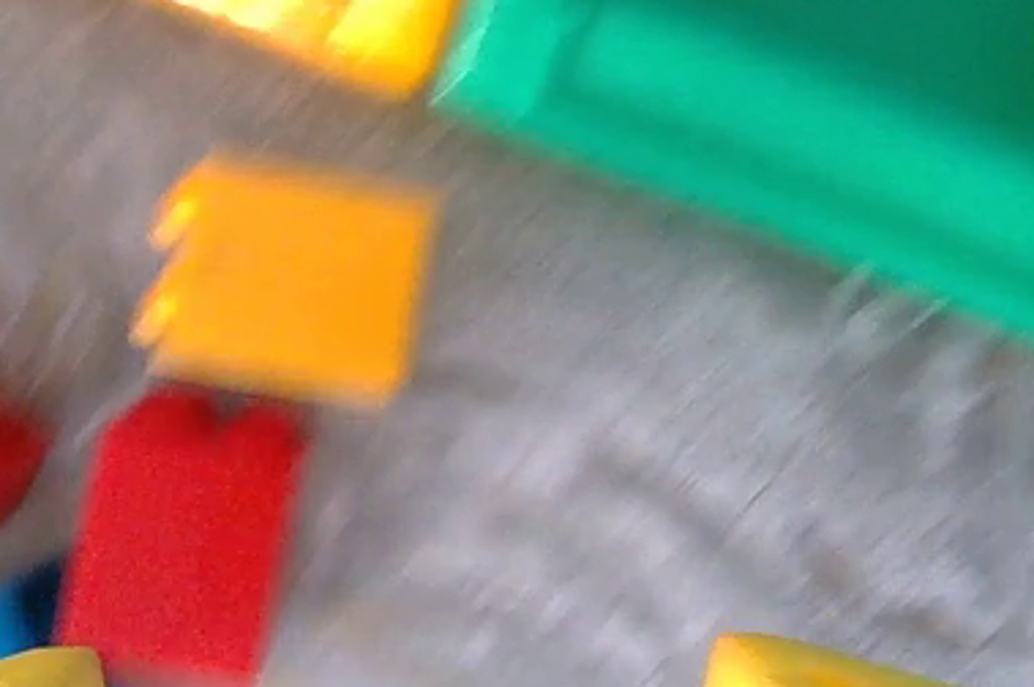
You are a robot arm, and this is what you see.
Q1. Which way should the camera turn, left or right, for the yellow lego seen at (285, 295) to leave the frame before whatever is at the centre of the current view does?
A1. right

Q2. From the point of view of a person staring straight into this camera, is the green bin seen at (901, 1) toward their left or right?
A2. left

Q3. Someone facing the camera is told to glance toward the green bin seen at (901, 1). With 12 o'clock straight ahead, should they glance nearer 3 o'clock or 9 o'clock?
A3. 9 o'clock

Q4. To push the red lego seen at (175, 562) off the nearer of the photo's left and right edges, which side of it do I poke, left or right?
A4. right

